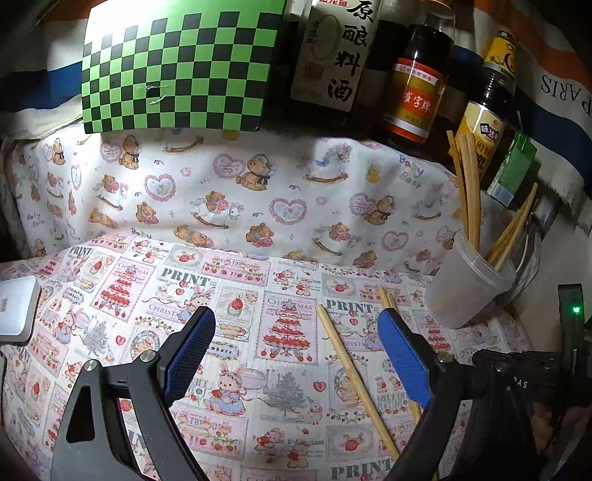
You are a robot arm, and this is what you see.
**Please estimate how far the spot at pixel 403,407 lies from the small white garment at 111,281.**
I can't spot any small white garment.

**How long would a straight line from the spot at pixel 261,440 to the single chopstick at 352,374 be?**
3.7 inches

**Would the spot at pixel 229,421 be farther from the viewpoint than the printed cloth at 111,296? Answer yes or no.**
no

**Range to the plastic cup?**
7.6 inches

